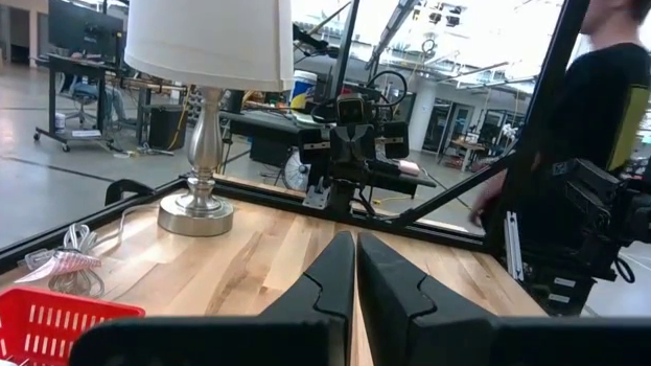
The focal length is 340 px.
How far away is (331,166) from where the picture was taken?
76.0 centimetres

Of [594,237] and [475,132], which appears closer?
[594,237]

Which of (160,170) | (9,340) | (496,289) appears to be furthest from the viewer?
(160,170)

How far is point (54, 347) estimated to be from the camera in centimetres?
27.8

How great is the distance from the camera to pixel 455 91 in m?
4.701

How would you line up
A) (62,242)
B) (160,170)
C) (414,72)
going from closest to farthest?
(62,242) < (160,170) < (414,72)

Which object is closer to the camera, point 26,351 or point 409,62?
point 26,351

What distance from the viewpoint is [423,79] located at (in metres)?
4.766

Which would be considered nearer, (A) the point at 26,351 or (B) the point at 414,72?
(A) the point at 26,351

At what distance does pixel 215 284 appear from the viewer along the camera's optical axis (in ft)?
1.520

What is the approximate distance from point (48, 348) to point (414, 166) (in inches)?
50.64

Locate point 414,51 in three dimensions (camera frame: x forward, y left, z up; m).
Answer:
(4.715, -1.235, 1.822)

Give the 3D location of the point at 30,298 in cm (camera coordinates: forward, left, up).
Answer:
(27.6, 24.5, -9.6)

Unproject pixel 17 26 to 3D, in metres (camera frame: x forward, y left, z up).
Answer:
(4.961, 4.533, 2.297)

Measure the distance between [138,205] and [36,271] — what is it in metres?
0.306

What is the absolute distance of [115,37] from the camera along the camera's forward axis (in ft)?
13.492

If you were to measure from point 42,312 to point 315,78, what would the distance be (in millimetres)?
1614

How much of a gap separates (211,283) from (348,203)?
42.0 cm

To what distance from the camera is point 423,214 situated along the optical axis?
851 millimetres

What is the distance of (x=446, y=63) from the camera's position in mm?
4656

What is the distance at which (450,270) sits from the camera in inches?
27.23

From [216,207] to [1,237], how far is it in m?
2.033

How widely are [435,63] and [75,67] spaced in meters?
4.476
